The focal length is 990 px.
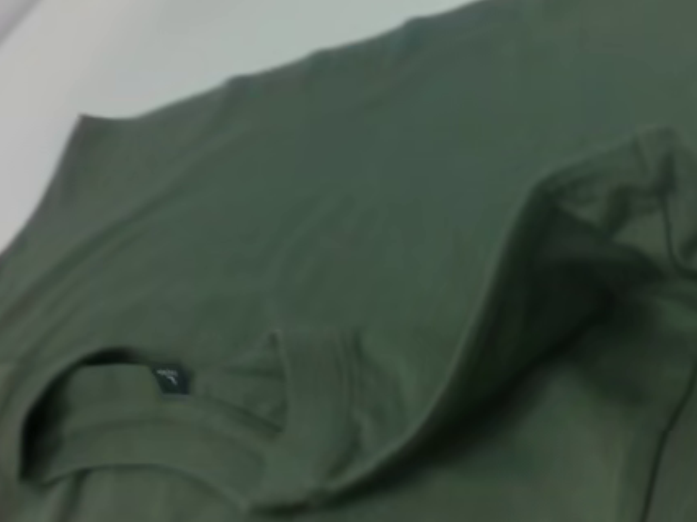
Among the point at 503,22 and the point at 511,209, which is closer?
the point at 511,209

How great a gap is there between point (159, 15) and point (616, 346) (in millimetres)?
602

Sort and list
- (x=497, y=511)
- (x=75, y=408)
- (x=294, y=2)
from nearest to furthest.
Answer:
(x=497, y=511), (x=75, y=408), (x=294, y=2)

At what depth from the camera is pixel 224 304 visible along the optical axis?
1.484ft

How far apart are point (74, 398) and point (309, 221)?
13.4cm

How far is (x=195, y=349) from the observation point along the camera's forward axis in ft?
1.44

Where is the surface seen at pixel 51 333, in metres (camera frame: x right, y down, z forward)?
(-0.152, 0.038, 0.517)

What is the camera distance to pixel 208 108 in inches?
24.63

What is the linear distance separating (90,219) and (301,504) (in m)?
0.32

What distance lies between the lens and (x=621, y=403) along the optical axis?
290 mm

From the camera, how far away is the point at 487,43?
1.635ft

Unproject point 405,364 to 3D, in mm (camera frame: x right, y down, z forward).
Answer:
(21, 38, 356)

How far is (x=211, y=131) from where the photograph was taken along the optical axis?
0.60m

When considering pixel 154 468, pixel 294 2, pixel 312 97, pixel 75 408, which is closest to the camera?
pixel 154 468

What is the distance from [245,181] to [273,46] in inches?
5.98

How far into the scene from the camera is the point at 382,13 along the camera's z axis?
1.938 ft

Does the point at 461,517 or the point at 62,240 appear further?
the point at 62,240

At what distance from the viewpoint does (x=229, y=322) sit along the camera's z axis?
0.44 m

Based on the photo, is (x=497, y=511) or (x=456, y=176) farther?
(x=456, y=176)

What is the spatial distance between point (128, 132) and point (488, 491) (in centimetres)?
44.1

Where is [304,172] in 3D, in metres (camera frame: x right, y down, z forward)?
(-0.022, -0.045, 0.503)

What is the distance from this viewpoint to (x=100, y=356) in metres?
0.47

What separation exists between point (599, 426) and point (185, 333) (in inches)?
8.74
